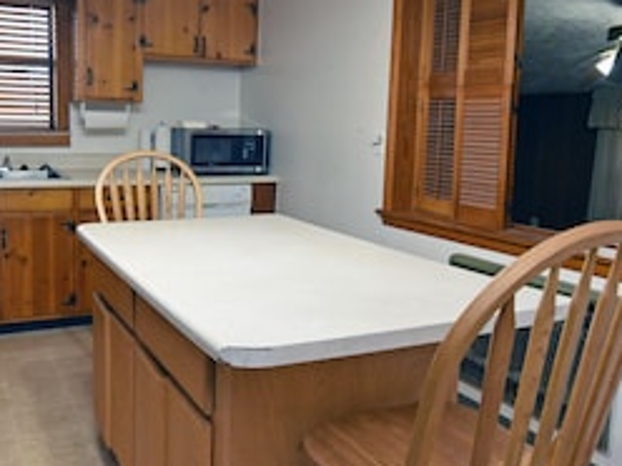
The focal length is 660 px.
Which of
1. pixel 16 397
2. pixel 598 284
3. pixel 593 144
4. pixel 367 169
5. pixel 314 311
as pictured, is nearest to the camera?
pixel 314 311

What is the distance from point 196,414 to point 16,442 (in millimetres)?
1388

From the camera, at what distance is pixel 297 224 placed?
243 centimetres

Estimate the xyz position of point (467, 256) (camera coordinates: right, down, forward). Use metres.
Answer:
(0.61, 0.09, 2.79)

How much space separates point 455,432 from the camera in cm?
144

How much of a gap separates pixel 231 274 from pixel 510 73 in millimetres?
1679

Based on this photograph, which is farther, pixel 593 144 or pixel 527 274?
pixel 593 144

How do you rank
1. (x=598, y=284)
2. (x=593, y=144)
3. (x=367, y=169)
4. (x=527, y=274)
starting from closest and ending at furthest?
(x=527, y=274), (x=598, y=284), (x=367, y=169), (x=593, y=144)

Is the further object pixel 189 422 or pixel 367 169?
pixel 367 169

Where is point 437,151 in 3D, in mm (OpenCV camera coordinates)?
(563, -382, 3166)

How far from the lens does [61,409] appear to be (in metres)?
2.72

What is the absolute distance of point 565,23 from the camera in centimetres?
425

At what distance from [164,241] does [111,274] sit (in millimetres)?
192

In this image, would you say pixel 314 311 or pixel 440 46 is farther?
pixel 440 46

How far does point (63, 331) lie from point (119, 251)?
2140 mm

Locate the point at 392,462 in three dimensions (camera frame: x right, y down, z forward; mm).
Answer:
(141, 425, 1274)

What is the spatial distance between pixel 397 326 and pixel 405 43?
7.36 ft

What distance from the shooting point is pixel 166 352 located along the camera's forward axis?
1582mm

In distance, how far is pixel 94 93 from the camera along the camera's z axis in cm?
396

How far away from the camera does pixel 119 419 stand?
2.08 meters

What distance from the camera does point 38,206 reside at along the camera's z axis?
3555 millimetres

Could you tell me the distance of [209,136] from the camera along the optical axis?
13.3 ft

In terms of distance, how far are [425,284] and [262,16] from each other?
3240 mm
